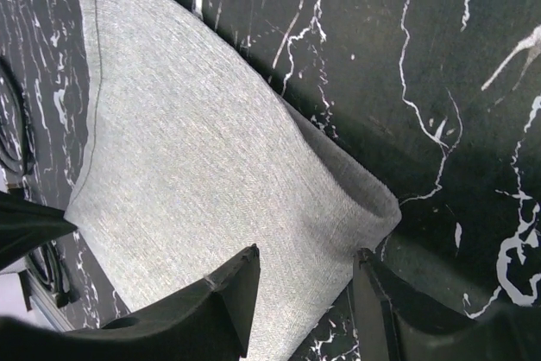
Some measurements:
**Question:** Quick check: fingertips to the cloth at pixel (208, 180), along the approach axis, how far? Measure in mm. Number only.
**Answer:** 84

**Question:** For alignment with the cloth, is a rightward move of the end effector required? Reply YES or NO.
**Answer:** NO.

